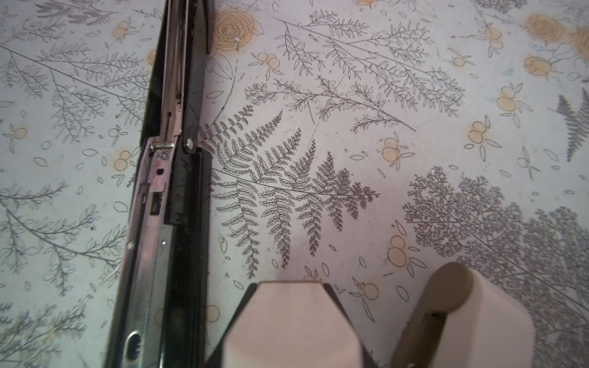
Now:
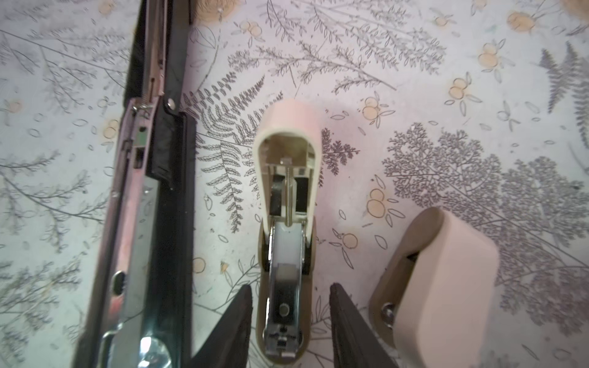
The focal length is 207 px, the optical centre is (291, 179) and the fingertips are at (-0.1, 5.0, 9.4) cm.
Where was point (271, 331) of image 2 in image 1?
out of view
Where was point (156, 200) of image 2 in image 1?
[170, 246]
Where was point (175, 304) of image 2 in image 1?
[188, 361]
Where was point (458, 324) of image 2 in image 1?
out of view
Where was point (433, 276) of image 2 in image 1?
[469, 350]
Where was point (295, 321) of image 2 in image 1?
out of view
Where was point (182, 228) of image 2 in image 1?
[197, 274]
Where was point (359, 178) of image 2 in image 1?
[379, 224]
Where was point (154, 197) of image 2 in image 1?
[169, 243]
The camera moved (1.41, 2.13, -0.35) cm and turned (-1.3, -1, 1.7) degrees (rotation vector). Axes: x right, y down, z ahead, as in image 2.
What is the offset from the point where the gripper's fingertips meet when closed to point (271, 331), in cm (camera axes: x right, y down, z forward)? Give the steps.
In image 1: out of view, so can't triangulate
Depth: about 9.5 cm
Right of the camera: about -0.9 cm
Down from the camera: about 6.6 cm
Offset = (right, down, depth) - fingertips = (-0.9, 6.6, 9.5) - (-0.1, 5.0, 9.4) = (-0.8, 1.6, 0.1) cm
Would closing now pinch that exact spot? maybe
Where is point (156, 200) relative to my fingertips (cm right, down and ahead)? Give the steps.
In image 1: (170, 246)
Lens distortion: small
With the camera's turn undone = (170, 246) rotated by (1.3, 1, -1.7) degrees = (178, 244)
Parallax in y = 244 - 200 = 44 px
Pixels from centre = 244 - 179 = 65 px
Depth = (focal length * move down - pixels from centre * move ahead) / parallax = (207 * 2.13 - 65 * (-0.35)) / 44 = (440.91 - (-22.75)) / 44 = 463.66 / 44 = 10.5 cm
Right of the camera = (x - centre x) * depth / focal length = (156 - 291) * 10.5 / 207 = -6.8 cm
Down from the camera = (y - centre y) * depth / focal length = (200 - 179) * 10.5 / 207 = 1.1 cm
Offset = (right, down, depth) - fingertips = (-6.8, 1.1, 10.5) - (-0.1, 5.0, 9.4) = (-6.7, -3.9, 1.1) cm
Would closing now pinch that exact spot? no
